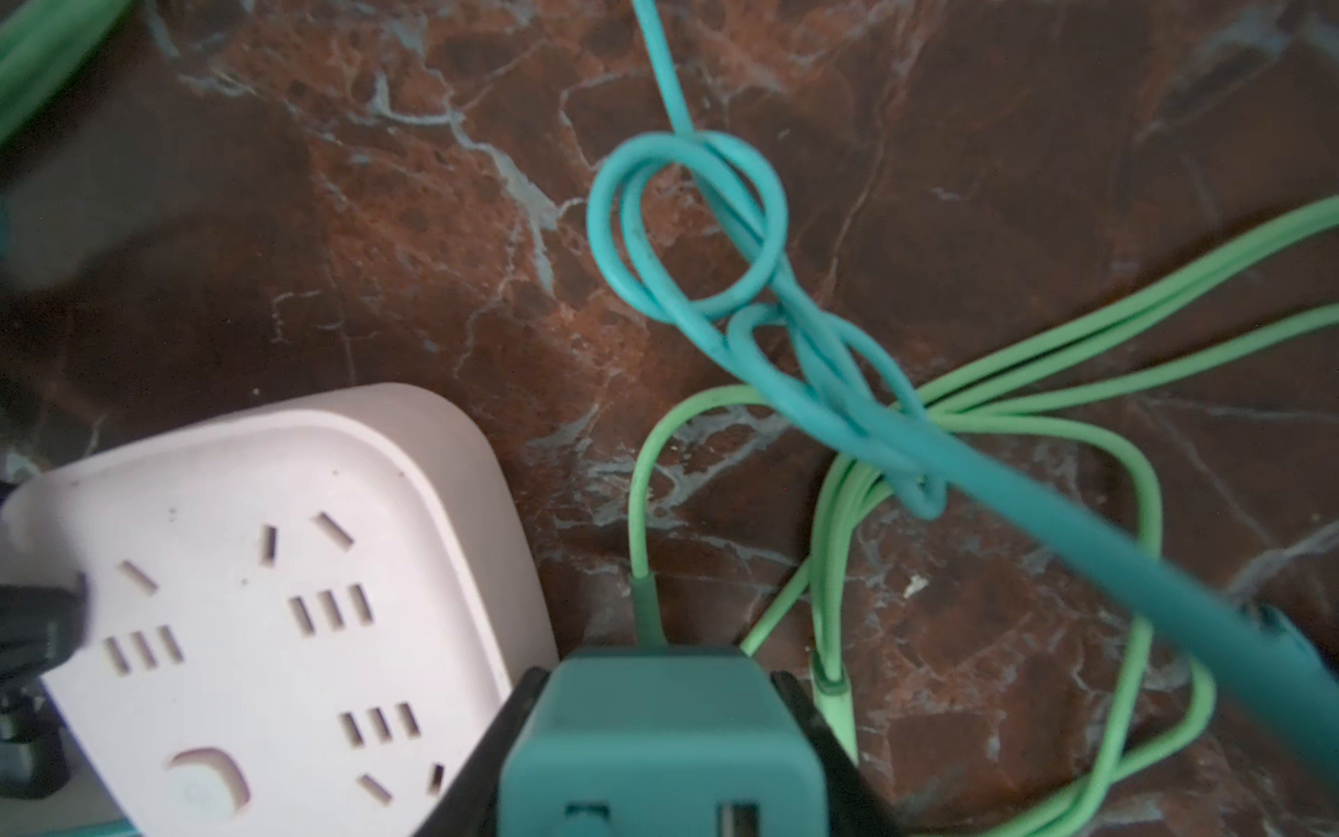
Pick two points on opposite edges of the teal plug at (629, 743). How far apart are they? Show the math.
Physical size ≈ 3.8 cm
Edge pixels: (515, 743), (808, 743)
Size in pixels = 808 - 515 = 293 px
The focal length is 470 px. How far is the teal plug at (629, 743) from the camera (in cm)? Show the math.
Distance = focal length · physical size / size in pixels = 470 · 3.8 / 293 = 6.1 cm
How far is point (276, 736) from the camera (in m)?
0.097
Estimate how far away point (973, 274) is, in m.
0.101
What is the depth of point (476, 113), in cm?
9.8
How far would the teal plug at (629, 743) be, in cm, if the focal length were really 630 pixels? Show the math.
Distance = focal length · physical size / size in pixels = 630 · 3.8 / 293 = 8.2 cm
